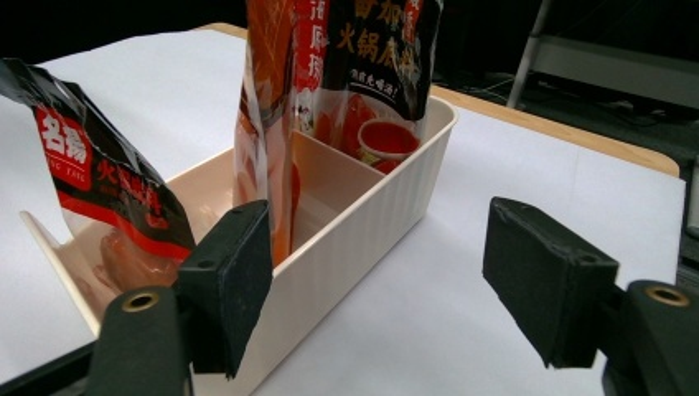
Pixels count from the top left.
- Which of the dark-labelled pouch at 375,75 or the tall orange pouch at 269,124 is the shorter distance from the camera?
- the tall orange pouch
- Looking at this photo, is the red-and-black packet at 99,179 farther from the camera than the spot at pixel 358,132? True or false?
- false
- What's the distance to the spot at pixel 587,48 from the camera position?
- about 142.8 cm
